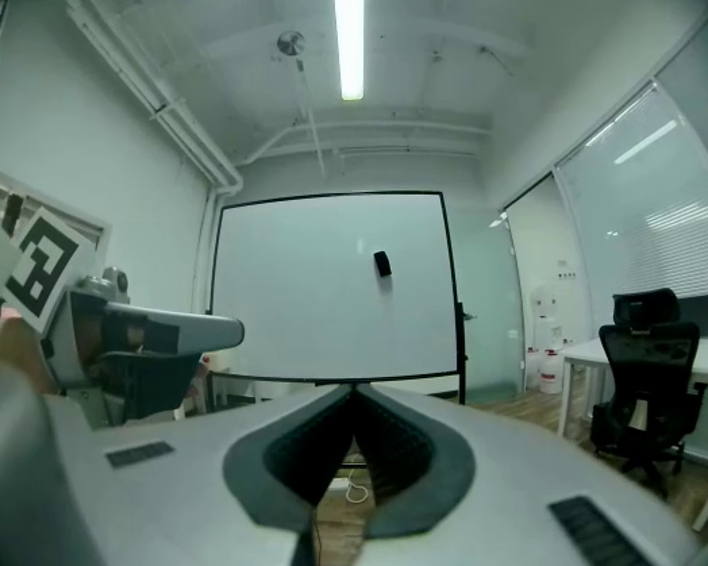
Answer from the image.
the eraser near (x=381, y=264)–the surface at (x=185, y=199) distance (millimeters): 2191
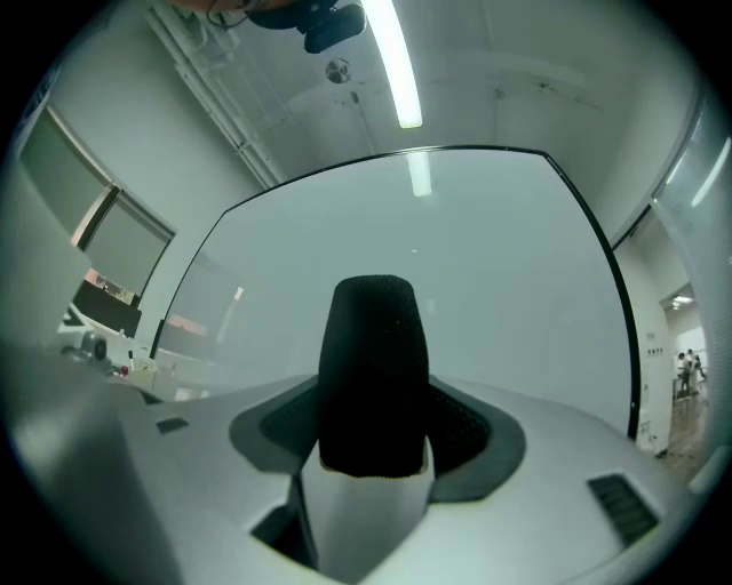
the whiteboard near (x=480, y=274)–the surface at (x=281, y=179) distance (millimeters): 2174
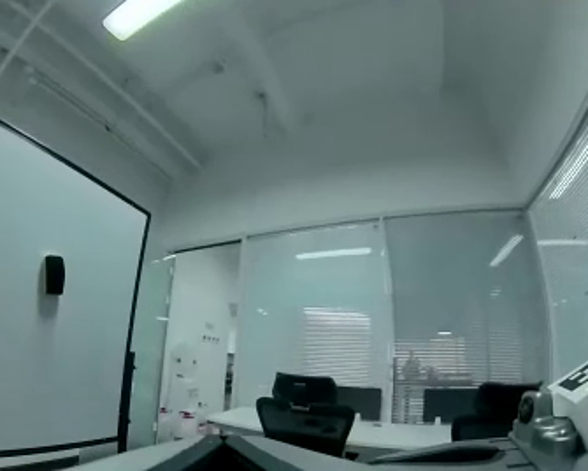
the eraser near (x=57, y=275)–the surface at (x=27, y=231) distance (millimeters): 144
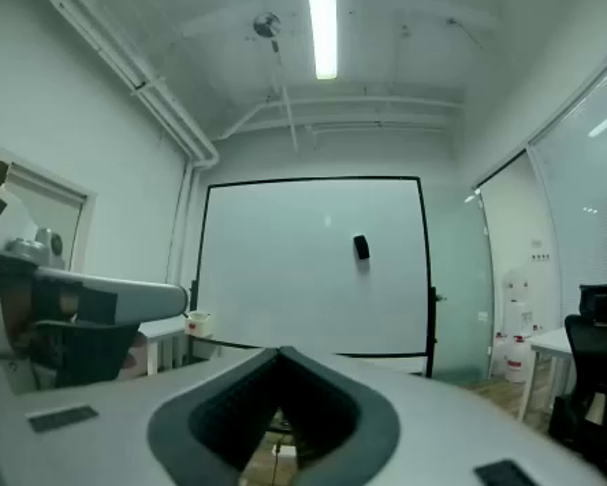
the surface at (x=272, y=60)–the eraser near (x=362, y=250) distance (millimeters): 2187
